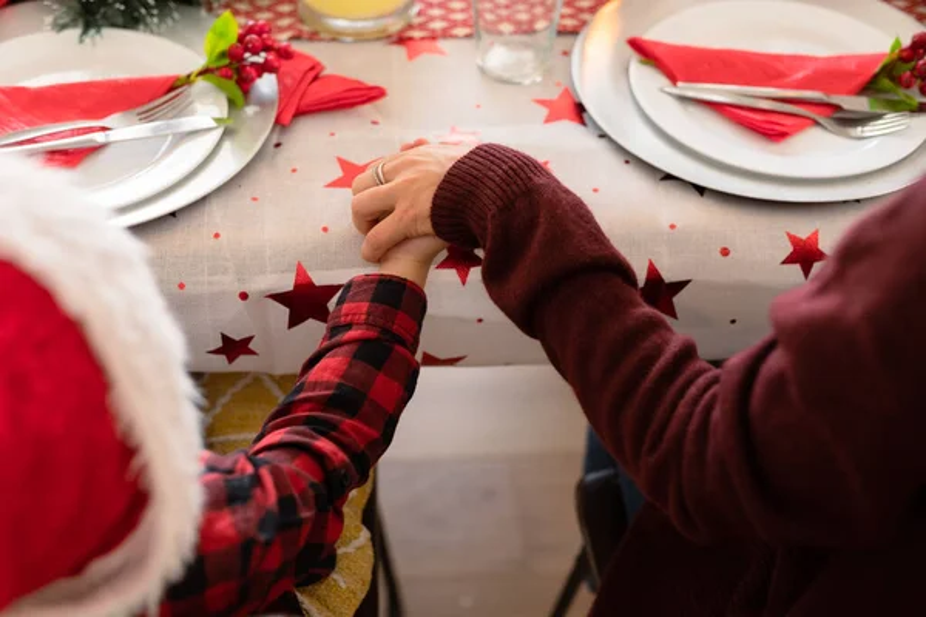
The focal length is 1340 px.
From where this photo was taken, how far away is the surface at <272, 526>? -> 835 millimetres.
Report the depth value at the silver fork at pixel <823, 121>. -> 1031 millimetres.
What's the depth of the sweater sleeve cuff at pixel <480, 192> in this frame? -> 958 millimetres.
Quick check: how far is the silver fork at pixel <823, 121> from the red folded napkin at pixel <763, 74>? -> 68 millimetres.
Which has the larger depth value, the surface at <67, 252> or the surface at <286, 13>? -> The surface at <286, 13>.
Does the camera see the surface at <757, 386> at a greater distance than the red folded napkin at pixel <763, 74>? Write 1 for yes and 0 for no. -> 0
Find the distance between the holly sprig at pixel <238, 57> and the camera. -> 1043 millimetres.
